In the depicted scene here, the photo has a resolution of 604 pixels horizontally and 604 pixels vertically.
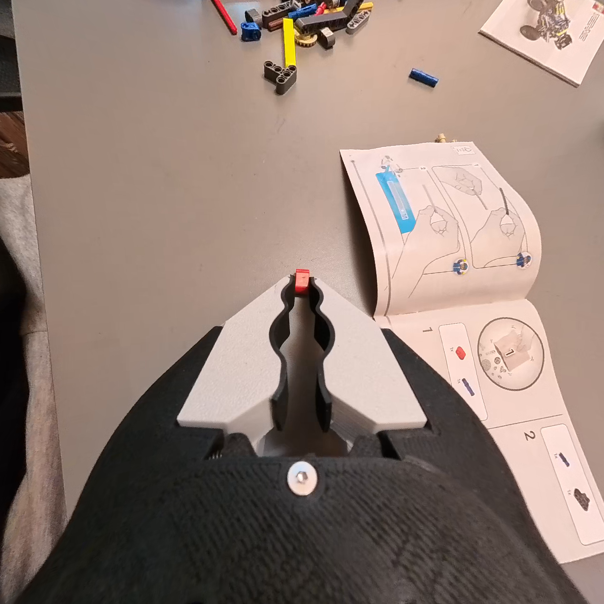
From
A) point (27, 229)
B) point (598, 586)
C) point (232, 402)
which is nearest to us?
point (232, 402)

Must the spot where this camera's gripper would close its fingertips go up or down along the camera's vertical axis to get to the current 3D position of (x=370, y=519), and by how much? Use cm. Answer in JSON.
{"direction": "down", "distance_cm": 5.2}

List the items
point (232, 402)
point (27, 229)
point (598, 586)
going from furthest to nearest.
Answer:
1. point (27, 229)
2. point (598, 586)
3. point (232, 402)

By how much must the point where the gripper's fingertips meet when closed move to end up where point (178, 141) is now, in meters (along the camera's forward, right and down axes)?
(0.021, -0.085, -0.096)

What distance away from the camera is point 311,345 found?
0.15 meters

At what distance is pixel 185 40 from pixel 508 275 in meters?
0.29

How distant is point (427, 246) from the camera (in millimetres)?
146

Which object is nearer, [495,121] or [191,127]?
[191,127]

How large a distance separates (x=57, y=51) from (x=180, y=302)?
0.21 meters

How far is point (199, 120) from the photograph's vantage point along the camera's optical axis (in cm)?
18.1

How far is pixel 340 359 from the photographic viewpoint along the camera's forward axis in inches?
3.19

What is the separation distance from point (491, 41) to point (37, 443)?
0.48 metres

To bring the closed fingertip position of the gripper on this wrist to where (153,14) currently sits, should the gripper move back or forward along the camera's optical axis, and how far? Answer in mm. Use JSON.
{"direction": "forward", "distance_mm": 51}

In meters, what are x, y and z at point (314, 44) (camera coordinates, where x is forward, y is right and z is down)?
(0.212, 0.011, -0.216)

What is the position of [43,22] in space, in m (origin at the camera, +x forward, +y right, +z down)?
(0.189, -0.193, -0.209)

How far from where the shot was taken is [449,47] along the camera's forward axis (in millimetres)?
230

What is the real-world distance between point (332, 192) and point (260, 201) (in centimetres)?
5.0

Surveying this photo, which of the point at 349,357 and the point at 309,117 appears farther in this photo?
the point at 309,117

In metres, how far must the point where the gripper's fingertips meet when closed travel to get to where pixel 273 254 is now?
0.02

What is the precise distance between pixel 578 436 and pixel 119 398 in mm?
253

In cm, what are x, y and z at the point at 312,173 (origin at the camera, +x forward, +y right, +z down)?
(17.8, 0.8, -9.1)

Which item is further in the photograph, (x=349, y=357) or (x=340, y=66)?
(x=340, y=66)

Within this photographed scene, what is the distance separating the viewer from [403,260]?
0.473ft

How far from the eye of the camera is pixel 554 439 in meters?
0.14

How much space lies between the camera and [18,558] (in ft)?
0.47

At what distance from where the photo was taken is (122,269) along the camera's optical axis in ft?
0.48

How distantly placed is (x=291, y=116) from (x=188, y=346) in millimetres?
180
